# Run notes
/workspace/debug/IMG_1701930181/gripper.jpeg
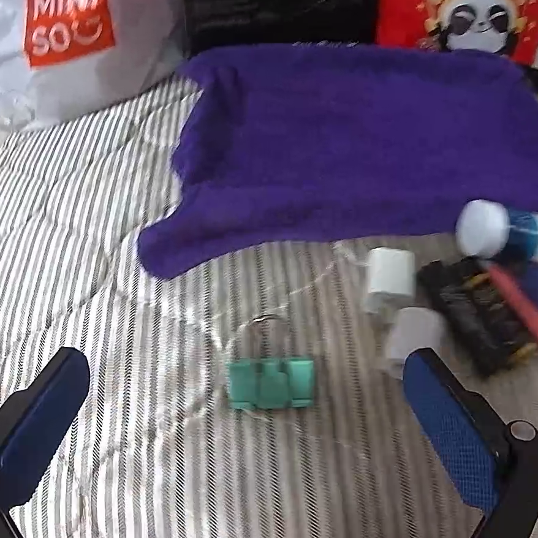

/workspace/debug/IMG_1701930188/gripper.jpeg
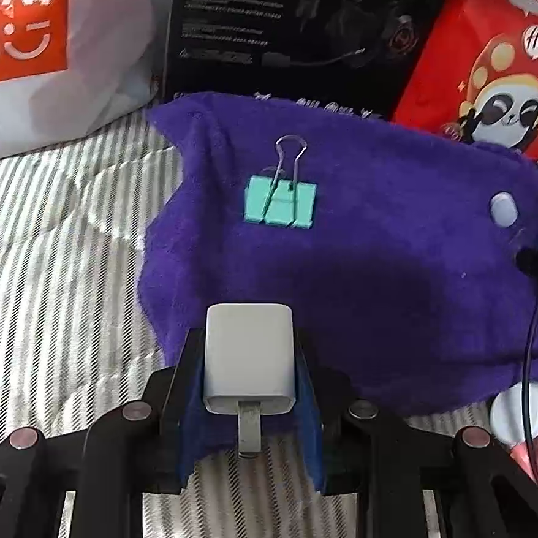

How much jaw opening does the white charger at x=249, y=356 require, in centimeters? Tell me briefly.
About 2.5 centimetres.
